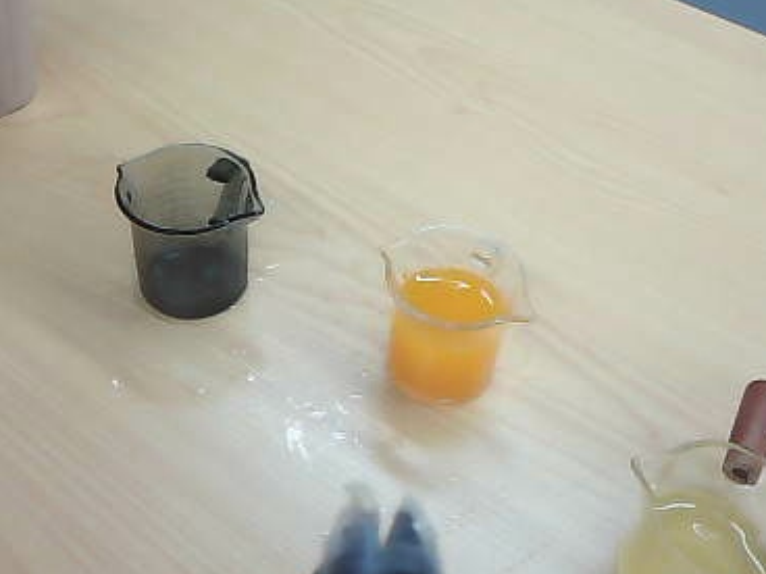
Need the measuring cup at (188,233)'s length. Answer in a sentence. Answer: Measured end to end, the measuring cup at (188,233) is approximately 81 mm.
